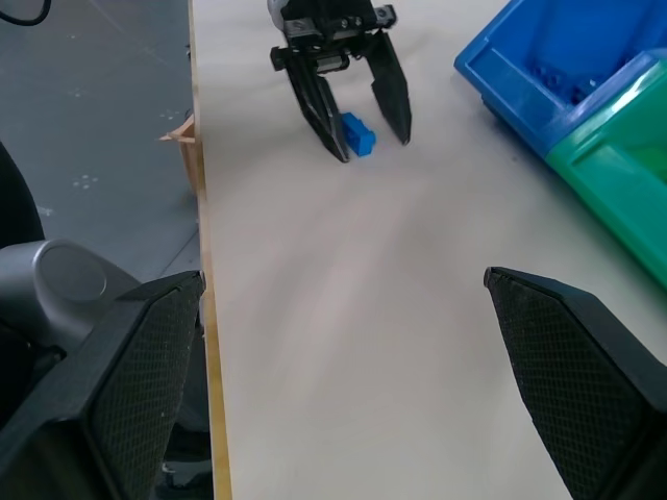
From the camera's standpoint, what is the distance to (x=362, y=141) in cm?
25.7

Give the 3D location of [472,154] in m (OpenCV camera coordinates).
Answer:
(0.093, -0.061, 0.265)

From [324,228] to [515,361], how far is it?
15.1 centimetres

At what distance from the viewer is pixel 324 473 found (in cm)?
15.0

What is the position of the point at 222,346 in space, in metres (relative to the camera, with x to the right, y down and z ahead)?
(-0.047, 0.043, 0.183)

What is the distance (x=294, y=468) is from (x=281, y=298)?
0.076 m

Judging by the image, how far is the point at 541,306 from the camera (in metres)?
0.079

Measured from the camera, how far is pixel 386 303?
19.6 cm

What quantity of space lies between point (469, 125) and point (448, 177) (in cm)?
5.9

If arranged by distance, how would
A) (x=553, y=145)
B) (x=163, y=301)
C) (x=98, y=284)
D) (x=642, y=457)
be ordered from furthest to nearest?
(x=98, y=284)
(x=553, y=145)
(x=163, y=301)
(x=642, y=457)

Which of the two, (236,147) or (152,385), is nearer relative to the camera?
(152,385)

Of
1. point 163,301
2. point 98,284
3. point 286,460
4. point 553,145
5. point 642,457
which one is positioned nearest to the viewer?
point 642,457

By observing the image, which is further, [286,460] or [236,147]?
[236,147]

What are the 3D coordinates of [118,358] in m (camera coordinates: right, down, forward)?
(-0.031, 0.016, 0.061)

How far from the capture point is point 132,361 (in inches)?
2.54

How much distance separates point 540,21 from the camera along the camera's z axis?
0.287 meters

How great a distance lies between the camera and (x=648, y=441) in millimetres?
56

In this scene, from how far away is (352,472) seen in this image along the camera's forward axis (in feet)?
0.489

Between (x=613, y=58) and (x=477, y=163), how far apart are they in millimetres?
172

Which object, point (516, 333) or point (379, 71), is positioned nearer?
point (516, 333)

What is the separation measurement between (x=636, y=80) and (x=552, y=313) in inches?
7.86

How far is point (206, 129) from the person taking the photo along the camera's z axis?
0.948 ft

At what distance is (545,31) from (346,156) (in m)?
0.179
